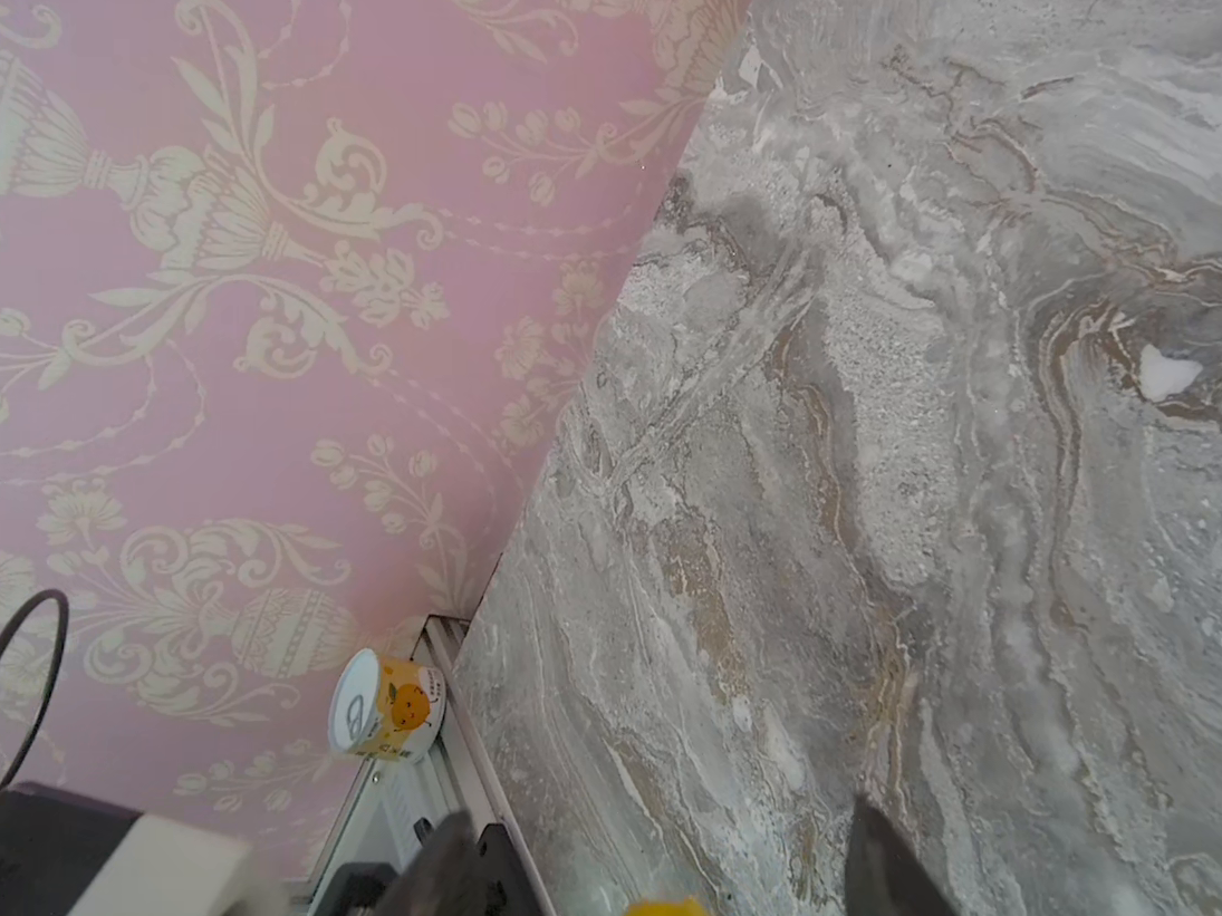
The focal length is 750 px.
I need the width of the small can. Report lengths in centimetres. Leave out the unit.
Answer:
9.1
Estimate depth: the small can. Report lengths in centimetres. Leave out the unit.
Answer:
58.7
